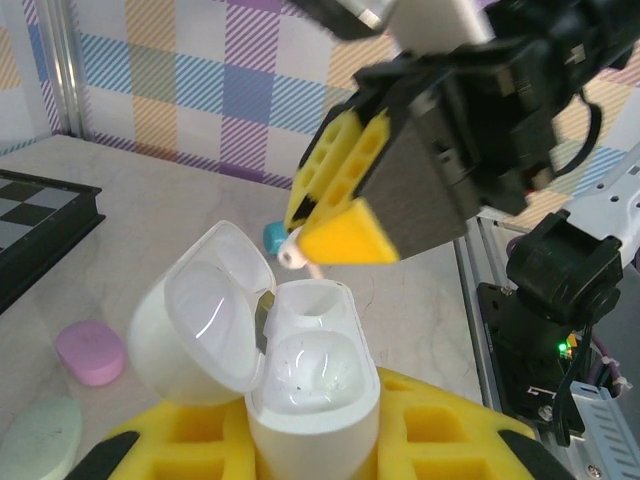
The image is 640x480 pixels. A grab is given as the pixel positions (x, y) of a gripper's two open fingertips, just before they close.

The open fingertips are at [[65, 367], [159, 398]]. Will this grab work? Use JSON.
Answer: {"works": false, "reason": "finger_hits_object"}

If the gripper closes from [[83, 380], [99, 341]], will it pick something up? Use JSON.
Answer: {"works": false, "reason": "too_narrow"}

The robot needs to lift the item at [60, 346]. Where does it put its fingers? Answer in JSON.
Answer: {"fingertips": [[51, 381], [127, 340]]}

